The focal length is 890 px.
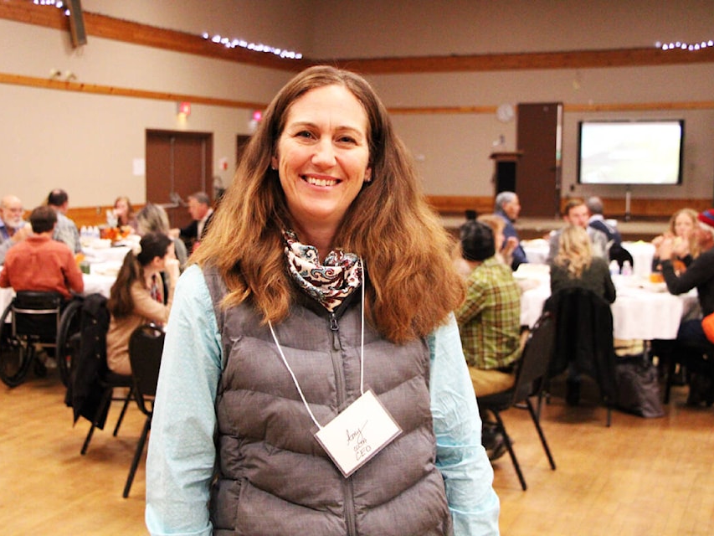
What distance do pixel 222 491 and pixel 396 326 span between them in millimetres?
385

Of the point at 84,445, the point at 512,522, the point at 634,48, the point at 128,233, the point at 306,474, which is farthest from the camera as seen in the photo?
the point at 634,48

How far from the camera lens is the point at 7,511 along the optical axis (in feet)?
13.4

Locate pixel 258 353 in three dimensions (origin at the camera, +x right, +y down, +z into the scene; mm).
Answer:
(-155, 133, 1394)

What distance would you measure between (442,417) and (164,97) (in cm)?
1207

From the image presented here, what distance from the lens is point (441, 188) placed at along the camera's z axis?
16.8m

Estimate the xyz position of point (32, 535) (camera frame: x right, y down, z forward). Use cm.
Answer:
(-140, 115, 380)

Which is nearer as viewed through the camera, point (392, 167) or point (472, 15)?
point (392, 167)

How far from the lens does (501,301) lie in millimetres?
4546

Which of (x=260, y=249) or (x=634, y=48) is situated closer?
(x=260, y=249)

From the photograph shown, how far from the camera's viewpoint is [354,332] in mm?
1466

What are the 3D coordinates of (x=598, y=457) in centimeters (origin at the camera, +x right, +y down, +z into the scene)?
(135, 106, 501)

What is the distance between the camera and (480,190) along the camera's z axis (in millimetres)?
16516

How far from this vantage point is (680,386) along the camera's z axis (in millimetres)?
6622

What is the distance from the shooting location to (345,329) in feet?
4.80

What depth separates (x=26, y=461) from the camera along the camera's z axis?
4.77m

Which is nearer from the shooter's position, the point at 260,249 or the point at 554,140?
the point at 260,249

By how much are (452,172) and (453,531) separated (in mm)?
15342

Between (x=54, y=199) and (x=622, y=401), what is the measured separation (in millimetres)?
5484

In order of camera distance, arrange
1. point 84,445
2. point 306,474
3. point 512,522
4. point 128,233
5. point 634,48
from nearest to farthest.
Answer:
point 306,474, point 512,522, point 84,445, point 128,233, point 634,48

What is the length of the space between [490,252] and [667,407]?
2.22m

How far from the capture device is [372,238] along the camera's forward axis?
1549 mm

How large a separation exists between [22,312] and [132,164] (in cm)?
664
